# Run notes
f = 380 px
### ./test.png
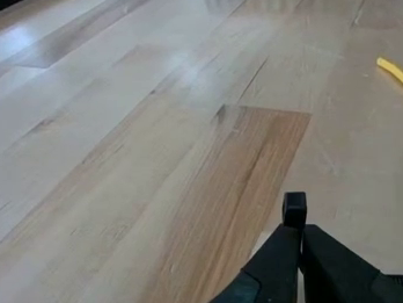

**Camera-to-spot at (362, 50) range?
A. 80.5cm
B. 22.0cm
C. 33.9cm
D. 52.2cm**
B

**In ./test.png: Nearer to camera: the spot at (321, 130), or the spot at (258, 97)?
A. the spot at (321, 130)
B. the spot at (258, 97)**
A

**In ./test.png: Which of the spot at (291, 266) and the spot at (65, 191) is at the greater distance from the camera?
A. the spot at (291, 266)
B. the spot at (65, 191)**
B

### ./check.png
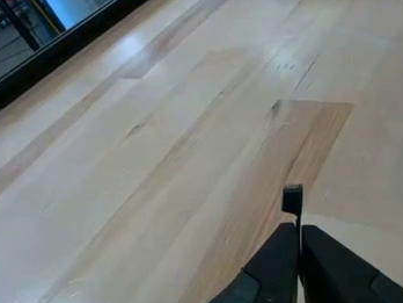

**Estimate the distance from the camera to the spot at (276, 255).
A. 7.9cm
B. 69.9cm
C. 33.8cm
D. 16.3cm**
A

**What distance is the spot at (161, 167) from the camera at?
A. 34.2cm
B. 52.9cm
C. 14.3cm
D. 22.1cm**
D

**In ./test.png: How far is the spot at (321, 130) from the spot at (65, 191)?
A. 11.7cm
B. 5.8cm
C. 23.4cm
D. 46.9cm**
A

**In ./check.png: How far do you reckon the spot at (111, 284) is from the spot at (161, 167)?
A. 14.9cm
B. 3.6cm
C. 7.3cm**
C

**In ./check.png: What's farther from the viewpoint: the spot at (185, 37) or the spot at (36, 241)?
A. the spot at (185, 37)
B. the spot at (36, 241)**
A

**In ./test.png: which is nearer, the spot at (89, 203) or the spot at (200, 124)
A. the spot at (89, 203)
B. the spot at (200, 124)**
A

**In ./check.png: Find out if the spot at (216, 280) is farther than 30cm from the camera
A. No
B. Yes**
A

